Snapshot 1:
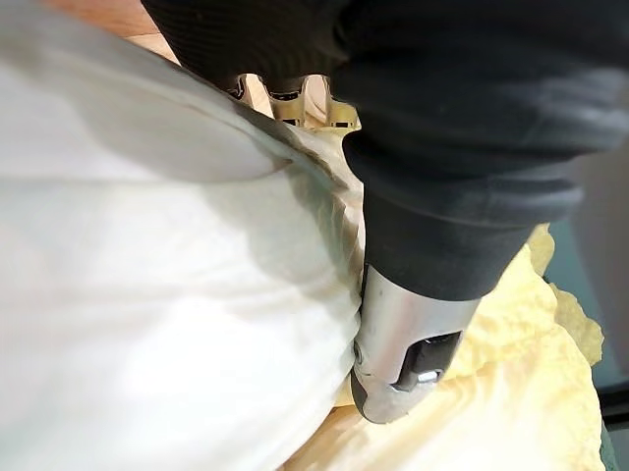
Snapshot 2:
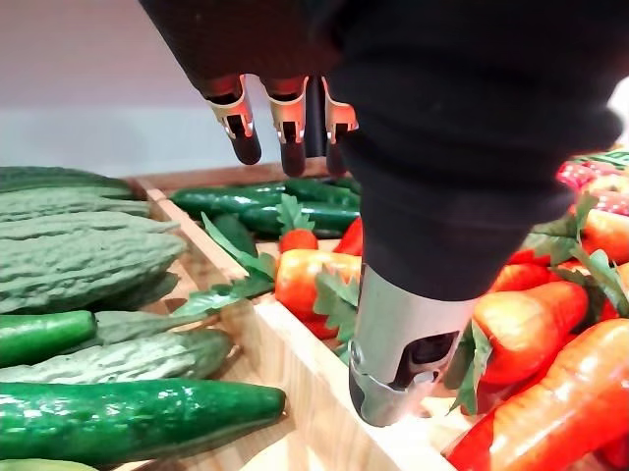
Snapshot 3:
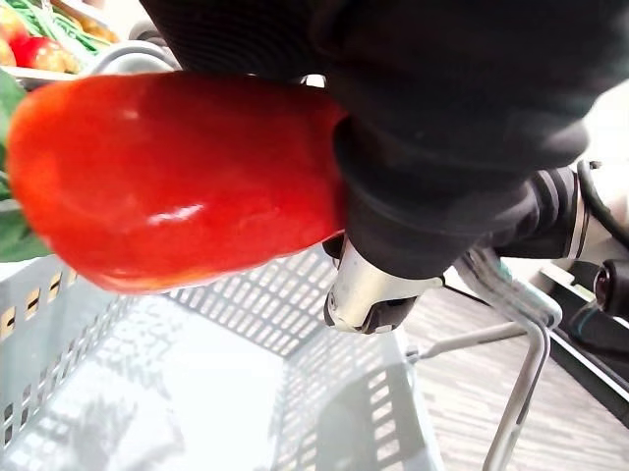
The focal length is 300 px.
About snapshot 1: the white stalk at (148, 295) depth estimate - 7 centimeters
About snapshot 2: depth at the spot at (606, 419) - 14 centimeters
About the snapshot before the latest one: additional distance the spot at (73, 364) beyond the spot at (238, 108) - 2 centimeters
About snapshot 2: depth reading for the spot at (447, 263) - 7 centimeters
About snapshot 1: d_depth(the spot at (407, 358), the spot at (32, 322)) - 2 centimeters
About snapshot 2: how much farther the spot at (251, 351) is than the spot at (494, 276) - 15 centimeters
